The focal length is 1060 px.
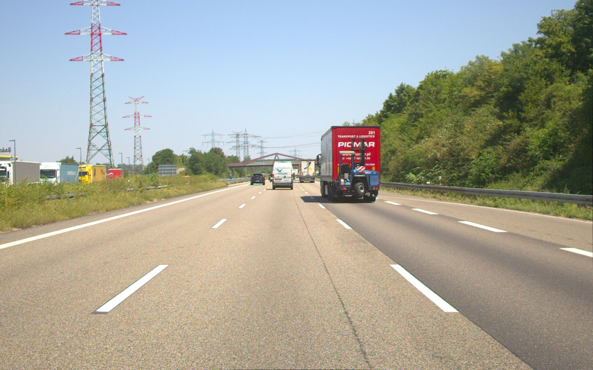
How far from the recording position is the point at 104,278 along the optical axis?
49.4ft

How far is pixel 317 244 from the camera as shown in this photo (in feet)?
73.3

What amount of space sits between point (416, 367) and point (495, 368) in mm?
611

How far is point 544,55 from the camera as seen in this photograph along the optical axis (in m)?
65.2

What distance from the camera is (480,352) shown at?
8.95 metres

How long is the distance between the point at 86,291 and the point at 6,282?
1802 mm

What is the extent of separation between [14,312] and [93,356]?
10.2ft

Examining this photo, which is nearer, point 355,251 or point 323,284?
point 323,284

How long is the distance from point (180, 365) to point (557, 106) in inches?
2144

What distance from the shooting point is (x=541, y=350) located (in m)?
9.07

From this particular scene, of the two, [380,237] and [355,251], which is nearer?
[355,251]

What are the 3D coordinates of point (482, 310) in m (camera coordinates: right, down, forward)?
(2.10, 1.44, 11.83)

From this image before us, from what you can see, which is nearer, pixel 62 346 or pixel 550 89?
pixel 62 346

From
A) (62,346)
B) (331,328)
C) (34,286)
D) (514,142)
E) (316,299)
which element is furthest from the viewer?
(514,142)

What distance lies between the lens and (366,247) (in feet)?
70.9

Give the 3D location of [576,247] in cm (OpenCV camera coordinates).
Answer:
(571, 133, 2141)

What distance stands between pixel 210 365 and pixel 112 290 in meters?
5.57

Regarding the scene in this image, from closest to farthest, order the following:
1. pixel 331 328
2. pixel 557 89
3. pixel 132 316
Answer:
1. pixel 331 328
2. pixel 132 316
3. pixel 557 89

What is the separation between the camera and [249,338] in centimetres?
964

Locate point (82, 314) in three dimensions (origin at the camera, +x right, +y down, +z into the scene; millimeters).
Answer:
(-2260, 1411, 11260)

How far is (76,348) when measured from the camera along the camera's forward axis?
29.8 ft

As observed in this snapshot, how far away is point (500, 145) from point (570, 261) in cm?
4964

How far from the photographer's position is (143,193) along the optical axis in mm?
54755
